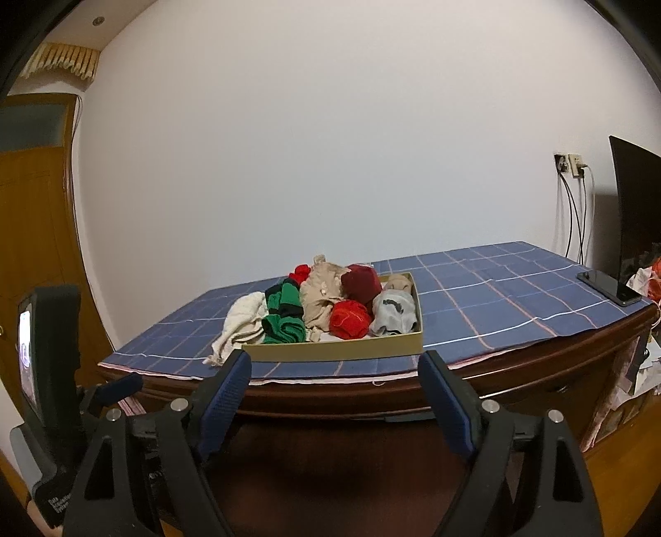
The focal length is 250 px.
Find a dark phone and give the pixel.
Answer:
(609, 285)

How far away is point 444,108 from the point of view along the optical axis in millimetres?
572

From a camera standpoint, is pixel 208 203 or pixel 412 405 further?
pixel 208 203

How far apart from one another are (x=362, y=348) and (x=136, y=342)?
1.816 ft

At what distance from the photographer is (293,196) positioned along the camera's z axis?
2.279 feet

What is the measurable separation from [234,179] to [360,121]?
0.413 meters

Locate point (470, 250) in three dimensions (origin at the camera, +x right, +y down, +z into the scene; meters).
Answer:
(0.405, -0.099, 0.678)

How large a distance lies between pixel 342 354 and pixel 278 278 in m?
0.518

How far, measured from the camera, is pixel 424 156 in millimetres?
628

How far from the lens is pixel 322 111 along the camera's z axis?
2.009 feet

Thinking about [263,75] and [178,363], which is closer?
[178,363]

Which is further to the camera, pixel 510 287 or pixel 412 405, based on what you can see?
pixel 510 287

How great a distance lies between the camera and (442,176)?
63.9 centimetres

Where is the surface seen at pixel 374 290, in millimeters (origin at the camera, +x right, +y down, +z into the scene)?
(61, 11, 381)

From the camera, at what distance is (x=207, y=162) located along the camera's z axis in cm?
68.3

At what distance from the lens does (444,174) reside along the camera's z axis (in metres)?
0.637

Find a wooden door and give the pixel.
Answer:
(33,231)

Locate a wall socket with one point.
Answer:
(570, 159)

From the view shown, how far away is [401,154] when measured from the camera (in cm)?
63.3

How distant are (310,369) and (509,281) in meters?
0.401
